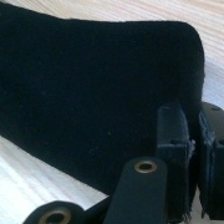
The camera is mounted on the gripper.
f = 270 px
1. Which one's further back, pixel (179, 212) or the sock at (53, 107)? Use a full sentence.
Of pixel (179, 212) and the sock at (53, 107), the camera is farther from the sock at (53, 107).
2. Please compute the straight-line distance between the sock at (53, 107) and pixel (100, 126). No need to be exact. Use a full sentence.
The distance of the sock at (53, 107) from pixel (100, 126) is about 33 mm.
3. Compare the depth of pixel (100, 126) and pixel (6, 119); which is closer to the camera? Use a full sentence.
For pixel (100, 126) versus pixel (6, 119), closer to the camera is pixel (100, 126).
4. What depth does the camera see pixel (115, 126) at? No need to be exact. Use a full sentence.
The estimated depth of pixel (115, 126) from the camera is 118 mm.
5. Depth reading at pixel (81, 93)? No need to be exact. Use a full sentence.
The distance from the camera to pixel (81, 93) comes out to 141 mm.
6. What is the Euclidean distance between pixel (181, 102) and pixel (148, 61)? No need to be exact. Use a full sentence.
The distance from pixel (181, 102) to pixel (148, 61) is 38 mm.
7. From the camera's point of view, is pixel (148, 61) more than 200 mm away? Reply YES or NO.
NO.
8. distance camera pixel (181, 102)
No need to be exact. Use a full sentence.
Along the camera's viewing axis, pixel (181, 102) is 99 mm out.
